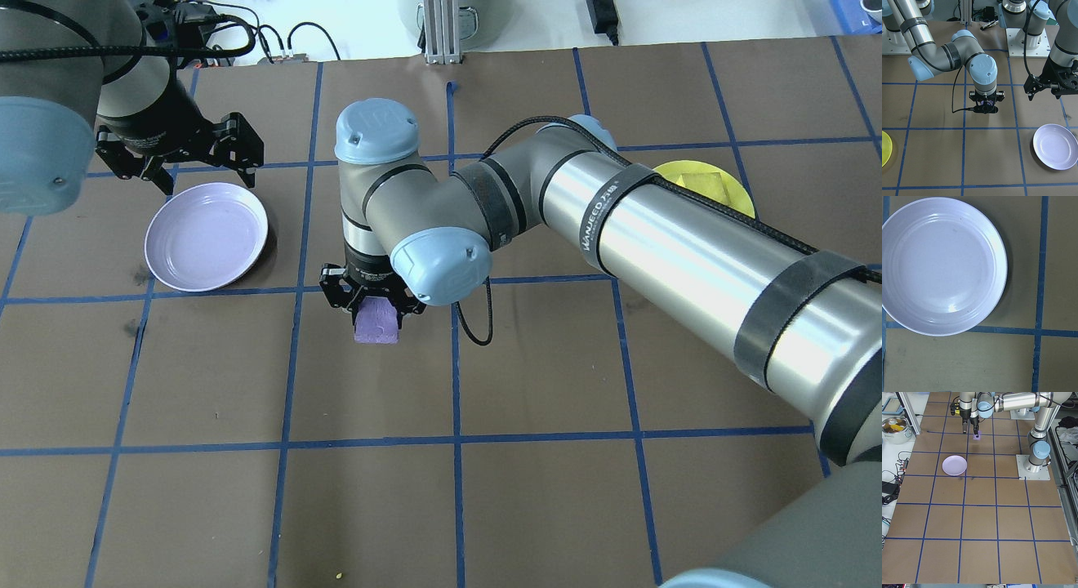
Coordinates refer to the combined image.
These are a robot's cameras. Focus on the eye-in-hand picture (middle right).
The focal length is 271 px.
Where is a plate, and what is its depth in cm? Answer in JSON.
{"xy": [938, 266], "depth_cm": 40.8}
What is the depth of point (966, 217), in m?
0.397
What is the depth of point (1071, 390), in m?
0.414
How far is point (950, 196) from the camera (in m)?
0.406
